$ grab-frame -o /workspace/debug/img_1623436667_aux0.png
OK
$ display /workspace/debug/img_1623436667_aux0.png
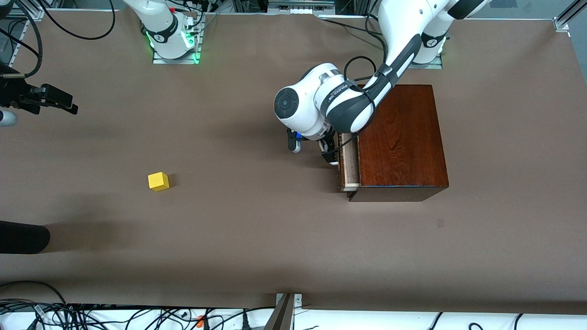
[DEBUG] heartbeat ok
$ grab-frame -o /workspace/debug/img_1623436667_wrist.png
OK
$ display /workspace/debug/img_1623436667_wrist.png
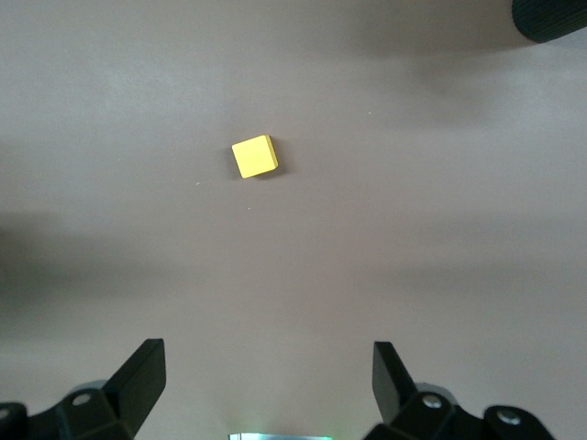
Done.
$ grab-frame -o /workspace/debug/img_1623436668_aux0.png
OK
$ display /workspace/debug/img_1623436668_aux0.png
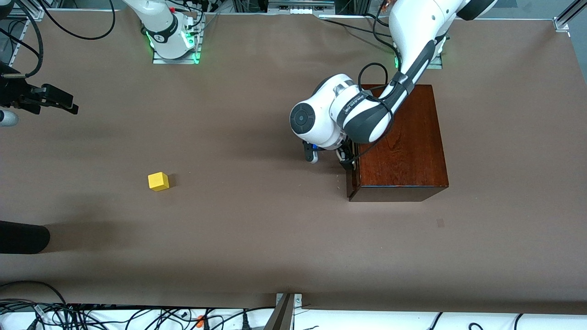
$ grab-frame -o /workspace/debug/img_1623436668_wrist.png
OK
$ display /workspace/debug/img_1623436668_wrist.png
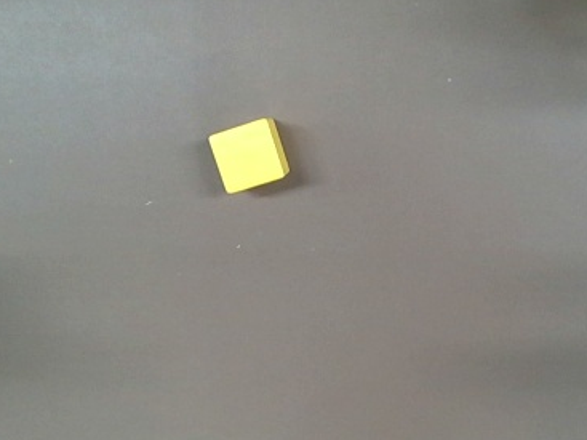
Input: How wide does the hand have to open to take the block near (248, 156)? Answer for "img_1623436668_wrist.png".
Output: 0.056 m wide.
